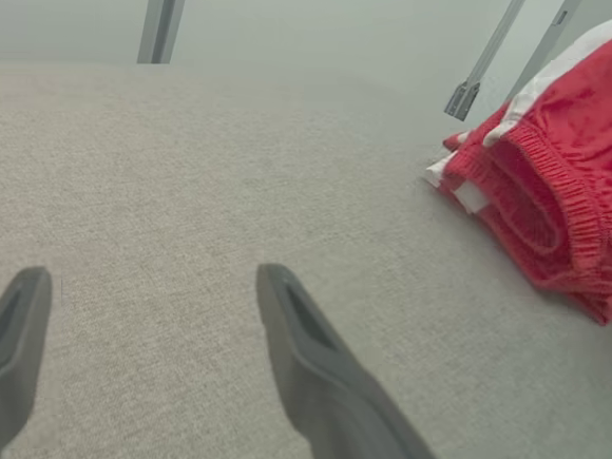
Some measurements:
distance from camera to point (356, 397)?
Somewhere near 3.1 in.

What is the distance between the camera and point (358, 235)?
Maybe 12.3 in.

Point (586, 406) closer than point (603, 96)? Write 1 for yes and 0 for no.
1

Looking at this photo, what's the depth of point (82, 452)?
It's 5.9 in away.

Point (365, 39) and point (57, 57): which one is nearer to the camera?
Point (57, 57), it seems.

